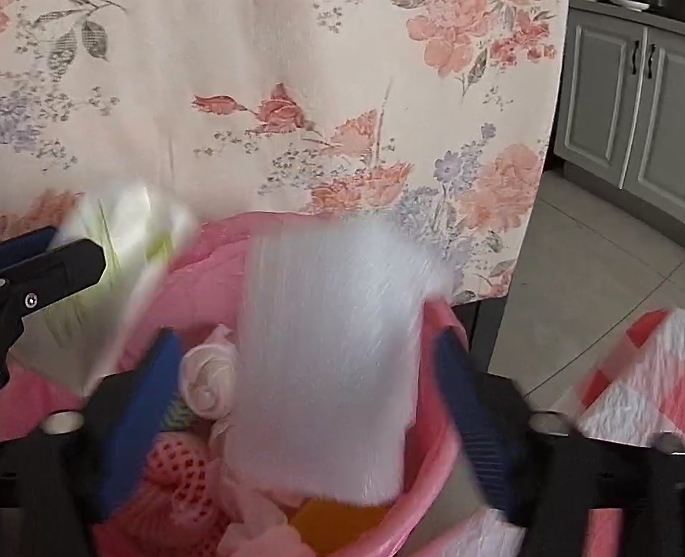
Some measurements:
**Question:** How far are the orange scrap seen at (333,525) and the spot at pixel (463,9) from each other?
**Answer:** Approximately 0.433 meters.

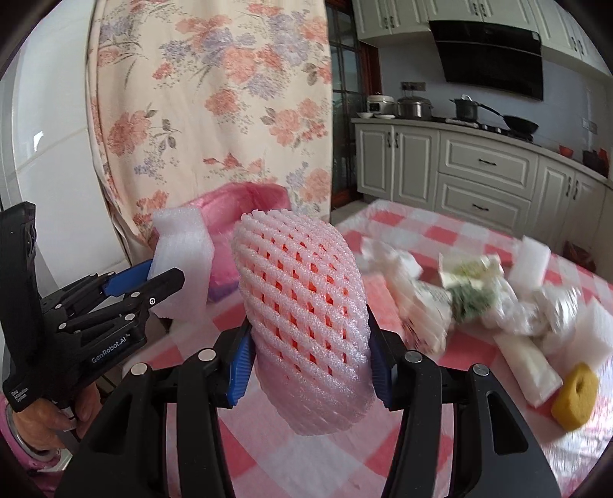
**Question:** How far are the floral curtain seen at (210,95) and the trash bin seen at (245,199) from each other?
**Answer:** Approximately 0.281 meters.

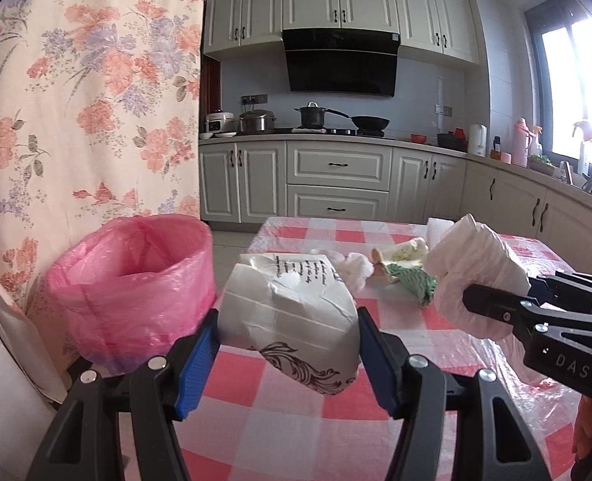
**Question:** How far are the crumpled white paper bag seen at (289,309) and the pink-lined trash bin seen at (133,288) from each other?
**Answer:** Approximately 0.164 meters.

